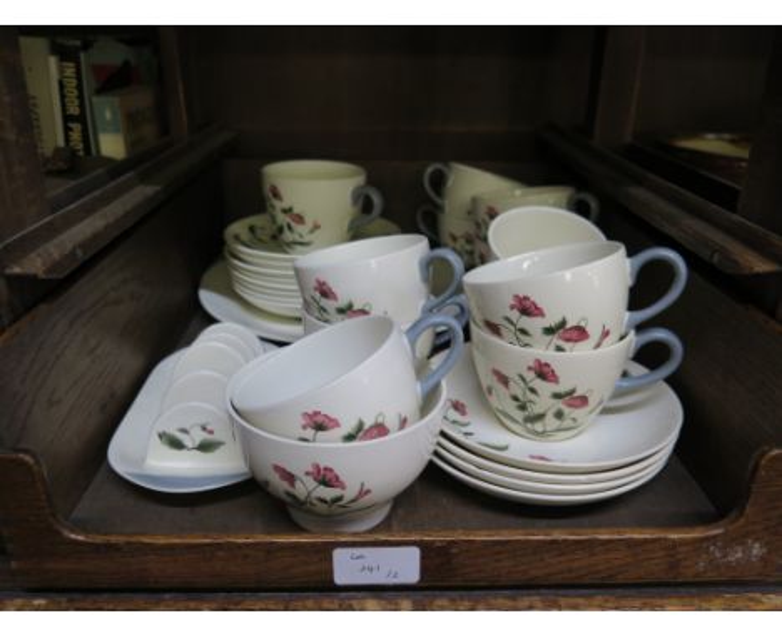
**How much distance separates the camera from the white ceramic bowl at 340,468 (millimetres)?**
Around 629 mm

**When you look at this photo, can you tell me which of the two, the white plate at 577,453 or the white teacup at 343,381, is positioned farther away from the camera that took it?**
The white plate

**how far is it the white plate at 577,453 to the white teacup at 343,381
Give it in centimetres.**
Around 17.7 cm

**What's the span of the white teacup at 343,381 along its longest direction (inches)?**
Around 5.1 in

